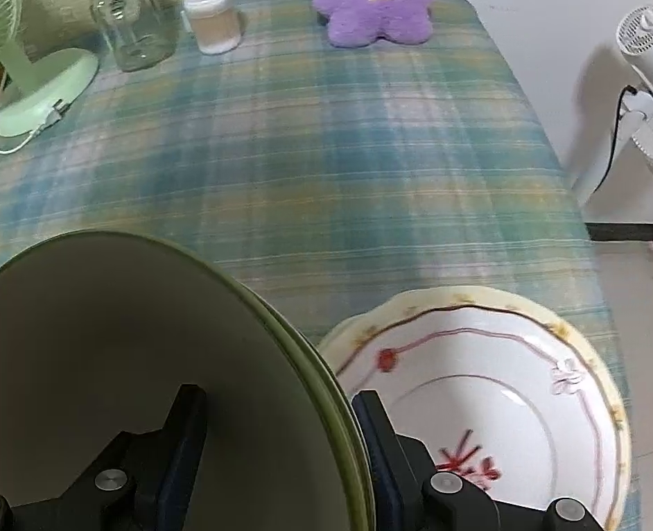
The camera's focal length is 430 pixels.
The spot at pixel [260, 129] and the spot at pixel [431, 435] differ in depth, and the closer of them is the spot at pixel [431, 435].
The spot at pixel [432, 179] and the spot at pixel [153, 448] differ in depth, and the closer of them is the spot at pixel [153, 448].
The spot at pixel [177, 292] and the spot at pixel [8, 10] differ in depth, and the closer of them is the spot at pixel [177, 292].
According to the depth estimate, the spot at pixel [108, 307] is 10 cm from the camera.
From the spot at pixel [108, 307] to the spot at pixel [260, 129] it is 31 cm.
